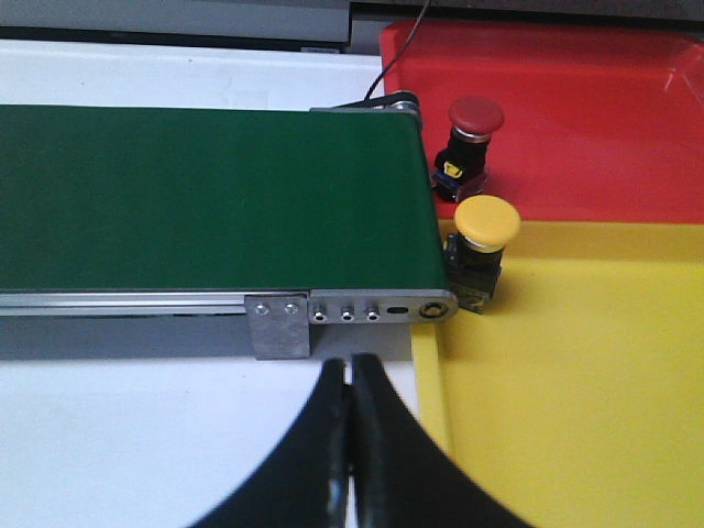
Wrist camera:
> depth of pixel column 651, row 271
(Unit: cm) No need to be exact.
39 cm
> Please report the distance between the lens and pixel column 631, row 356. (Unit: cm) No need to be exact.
35 cm
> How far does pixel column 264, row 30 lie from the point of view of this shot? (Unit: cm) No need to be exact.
54 cm
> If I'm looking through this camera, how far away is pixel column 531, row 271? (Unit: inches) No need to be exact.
15 in
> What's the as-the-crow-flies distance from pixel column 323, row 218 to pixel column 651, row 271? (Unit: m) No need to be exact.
0.25 m
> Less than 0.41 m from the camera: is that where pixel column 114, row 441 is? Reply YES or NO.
YES
